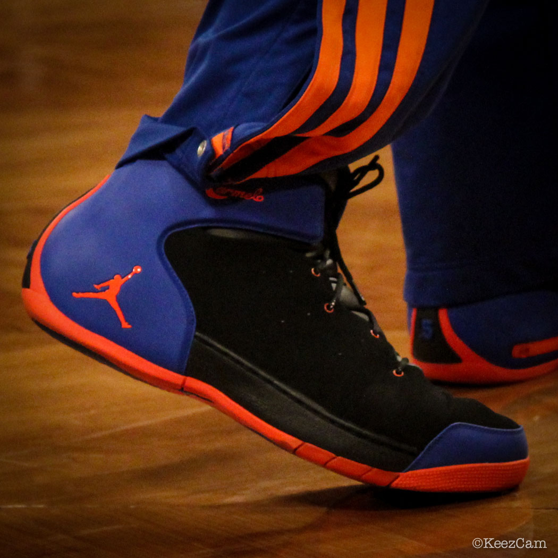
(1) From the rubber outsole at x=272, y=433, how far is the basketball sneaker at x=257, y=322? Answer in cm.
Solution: 6.8 cm
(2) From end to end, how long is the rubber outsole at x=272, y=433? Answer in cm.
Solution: 31.9 cm
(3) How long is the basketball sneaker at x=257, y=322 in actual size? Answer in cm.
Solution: 32.6 cm
